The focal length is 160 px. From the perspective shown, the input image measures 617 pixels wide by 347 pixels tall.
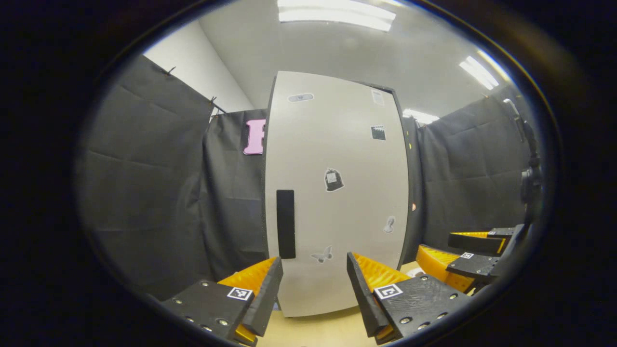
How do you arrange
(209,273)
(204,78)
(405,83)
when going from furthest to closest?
1. (405,83)
2. (204,78)
3. (209,273)

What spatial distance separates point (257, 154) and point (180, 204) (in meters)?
0.709

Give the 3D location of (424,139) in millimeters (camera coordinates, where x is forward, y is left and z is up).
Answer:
(993, -978, 345)

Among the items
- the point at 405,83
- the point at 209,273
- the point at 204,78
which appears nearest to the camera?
the point at 209,273

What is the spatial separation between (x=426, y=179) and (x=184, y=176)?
5.740 feet

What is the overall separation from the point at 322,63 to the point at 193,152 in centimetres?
205.7

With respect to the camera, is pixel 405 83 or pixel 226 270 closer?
pixel 226 270

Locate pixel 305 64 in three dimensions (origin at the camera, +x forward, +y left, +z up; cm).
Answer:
(168.8, 3.6, 181.6)

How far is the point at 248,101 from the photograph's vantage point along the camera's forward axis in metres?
2.600

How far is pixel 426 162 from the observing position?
0.943 metres

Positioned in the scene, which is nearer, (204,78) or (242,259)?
(242,259)

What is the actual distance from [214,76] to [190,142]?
1401mm

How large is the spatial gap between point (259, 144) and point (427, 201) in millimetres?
1371

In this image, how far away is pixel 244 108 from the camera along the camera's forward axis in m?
2.411

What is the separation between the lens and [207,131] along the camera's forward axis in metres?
1.071

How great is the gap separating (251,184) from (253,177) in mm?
65

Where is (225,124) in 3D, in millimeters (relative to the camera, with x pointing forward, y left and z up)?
(1131, 721, 503)

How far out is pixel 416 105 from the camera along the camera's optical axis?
6.962ft

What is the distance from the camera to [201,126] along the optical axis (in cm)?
100.2

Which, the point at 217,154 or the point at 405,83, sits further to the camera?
the point at 405,83

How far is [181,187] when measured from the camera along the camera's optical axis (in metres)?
0.767

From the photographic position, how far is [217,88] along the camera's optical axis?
151.0 cm

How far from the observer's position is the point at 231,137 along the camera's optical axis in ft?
3.660
